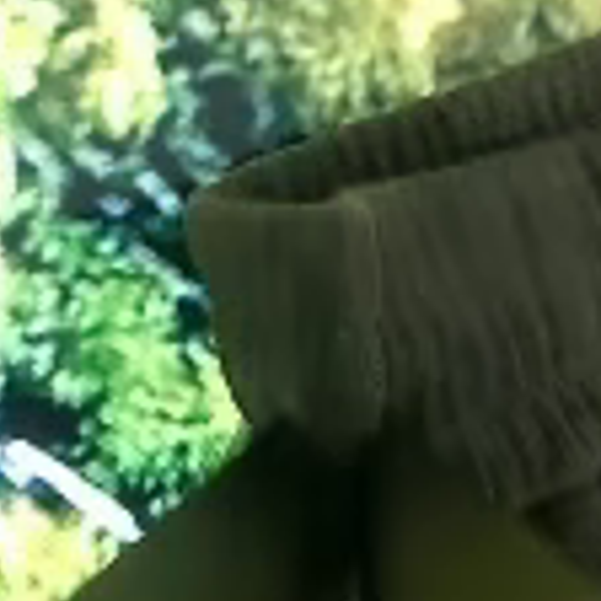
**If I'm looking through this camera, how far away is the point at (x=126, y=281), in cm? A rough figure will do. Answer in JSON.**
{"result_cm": 20}

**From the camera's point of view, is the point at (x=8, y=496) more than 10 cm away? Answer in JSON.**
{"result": true}

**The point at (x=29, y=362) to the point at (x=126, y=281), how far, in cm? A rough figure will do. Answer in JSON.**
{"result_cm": 2}

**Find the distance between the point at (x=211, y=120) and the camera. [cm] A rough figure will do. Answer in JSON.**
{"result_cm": 21}

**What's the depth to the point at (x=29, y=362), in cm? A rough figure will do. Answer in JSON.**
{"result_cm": 19}

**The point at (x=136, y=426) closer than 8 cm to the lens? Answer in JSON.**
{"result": false}

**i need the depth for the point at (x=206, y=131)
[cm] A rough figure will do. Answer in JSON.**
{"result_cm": 21}

